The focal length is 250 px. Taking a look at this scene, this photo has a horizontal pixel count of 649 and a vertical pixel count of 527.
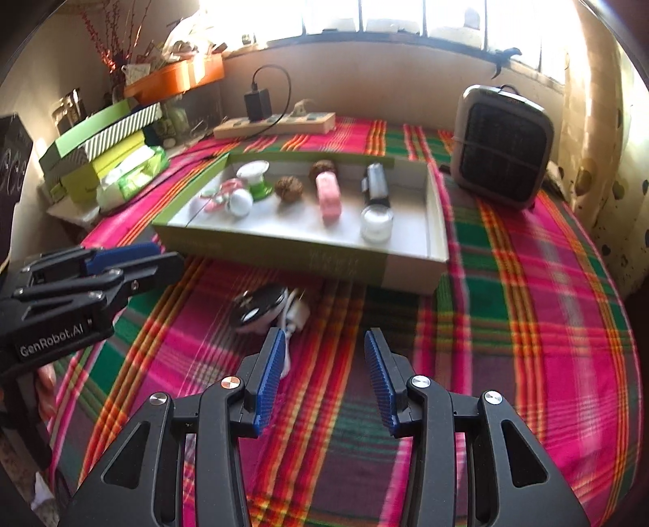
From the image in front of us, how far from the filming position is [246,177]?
230 millimetres

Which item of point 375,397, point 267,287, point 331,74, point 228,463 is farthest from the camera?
point 331,74

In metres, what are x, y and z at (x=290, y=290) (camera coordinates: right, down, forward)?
(-0.023, 0.013, 0.173)

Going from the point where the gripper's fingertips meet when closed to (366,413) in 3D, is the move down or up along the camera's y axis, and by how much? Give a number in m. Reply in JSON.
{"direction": "down", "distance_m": 0.039}

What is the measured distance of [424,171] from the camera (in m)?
0.23

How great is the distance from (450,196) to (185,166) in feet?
1.30

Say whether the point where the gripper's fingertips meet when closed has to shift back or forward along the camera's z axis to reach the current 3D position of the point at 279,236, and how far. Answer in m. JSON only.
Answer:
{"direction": "forward", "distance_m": 0.026}

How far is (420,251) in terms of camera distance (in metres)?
0.19

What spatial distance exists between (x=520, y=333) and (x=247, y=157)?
327 millimetres

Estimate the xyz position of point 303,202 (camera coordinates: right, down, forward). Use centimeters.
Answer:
(-1.9, -6.9, 24.1)

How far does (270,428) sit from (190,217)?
0.717 ft

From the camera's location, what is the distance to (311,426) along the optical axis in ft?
0.37

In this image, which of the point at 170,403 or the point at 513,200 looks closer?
the point at 170,403

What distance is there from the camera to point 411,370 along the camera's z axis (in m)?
0.09

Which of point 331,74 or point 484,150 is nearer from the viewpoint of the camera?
point 484,150

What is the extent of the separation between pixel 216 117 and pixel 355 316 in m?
0.67

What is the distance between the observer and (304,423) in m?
0.11

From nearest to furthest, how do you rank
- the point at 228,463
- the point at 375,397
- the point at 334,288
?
1. the point at 228,463
2. the point at 375,397
3. the point at 334,288

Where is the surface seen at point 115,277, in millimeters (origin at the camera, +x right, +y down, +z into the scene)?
(-98, 3, 88)

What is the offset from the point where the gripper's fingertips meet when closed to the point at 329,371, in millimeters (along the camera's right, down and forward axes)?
(3, 20, 5)

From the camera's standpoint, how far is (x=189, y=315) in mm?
163

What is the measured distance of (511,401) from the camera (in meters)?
0.10

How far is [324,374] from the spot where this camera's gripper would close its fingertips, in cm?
2.2

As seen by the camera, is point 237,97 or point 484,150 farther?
point 237,97

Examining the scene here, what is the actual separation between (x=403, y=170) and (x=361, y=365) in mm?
202

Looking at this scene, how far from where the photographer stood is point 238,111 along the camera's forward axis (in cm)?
55.3

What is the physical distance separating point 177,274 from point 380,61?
0.56 m
